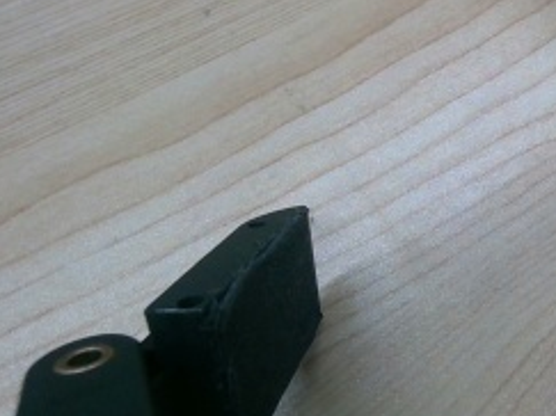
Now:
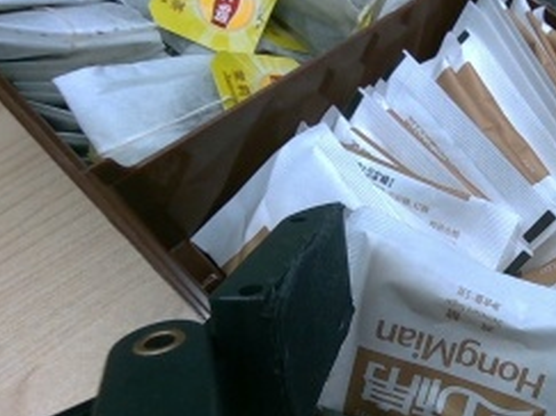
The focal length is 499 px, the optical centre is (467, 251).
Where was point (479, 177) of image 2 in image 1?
out of view
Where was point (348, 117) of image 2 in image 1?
out of view
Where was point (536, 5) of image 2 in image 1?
out of view
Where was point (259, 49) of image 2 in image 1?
out of view
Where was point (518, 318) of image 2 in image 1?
out of view
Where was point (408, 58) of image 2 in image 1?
out of view
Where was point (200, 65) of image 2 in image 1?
out of view
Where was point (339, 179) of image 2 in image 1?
out of view
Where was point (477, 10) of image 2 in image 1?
out of view
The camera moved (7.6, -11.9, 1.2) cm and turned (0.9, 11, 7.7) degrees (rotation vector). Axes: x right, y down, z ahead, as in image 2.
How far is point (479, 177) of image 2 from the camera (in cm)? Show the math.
Match in image 1: out of view, so can't triangulate
Depth by eye ≈ 13.1 cm
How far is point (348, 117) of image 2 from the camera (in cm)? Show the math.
Match in image 1: out of view, so can't triangulate
Depth by eye ≈ 13.9 cm
